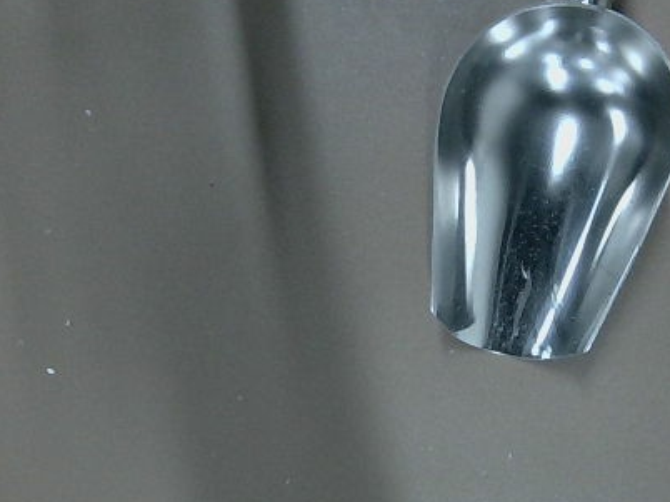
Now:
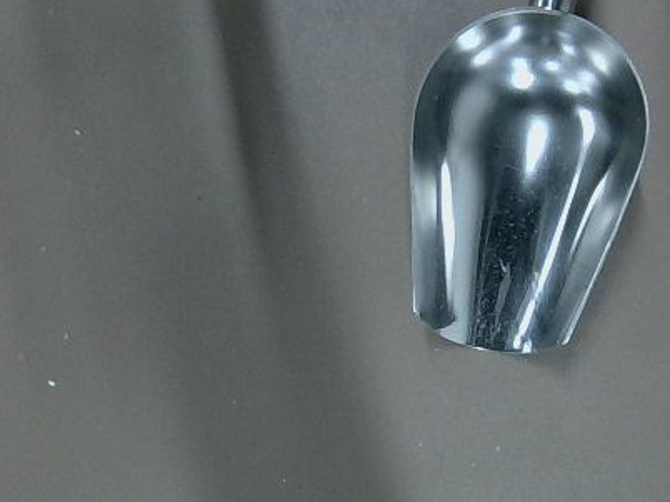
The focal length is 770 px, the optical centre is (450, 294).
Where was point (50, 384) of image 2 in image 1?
[49, 372]
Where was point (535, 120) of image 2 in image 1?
[564, 119]
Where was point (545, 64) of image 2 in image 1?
[578, 61]
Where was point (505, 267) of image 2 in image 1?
[526, 272]
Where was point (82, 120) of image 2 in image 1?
[93, 100]
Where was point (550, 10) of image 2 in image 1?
[587, 5]
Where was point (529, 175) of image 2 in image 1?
[555, 176]
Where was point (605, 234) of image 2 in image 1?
[633, 240]
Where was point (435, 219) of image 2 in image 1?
[457, 217]
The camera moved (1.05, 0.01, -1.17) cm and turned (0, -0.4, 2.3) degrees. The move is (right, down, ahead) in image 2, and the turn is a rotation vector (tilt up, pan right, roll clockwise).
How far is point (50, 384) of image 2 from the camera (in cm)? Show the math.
In image 1: (49, 372)
Lens distortion: small
Corrected for the turn = (49, 372) rotated by (0, 0.4, -2.3) degrees = (59, 388)
Parallax in x = 59 - 50 = 9 px, too small to triangulate
Depth by eye ≈ 36.4 cm
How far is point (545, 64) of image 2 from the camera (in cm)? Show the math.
In image 1: (578, 61)
Lens distortion: small
Corrected for the turn = (578, 61) rotated by (0, 0.4, -2.3) degrees = (574, 56)
Parallax in x = 574 - 545 = 29 px
Pixels from centre = 574 - 450 = 124 px
Depth = (focal length × move right - pixels from centre × move ahead) / parallax = (770 × 1.05 - 124 × (-1.17)) / 29 = (808.5 - (-145.08)) / 29 = 953.58 / 29 = 32.9 cm
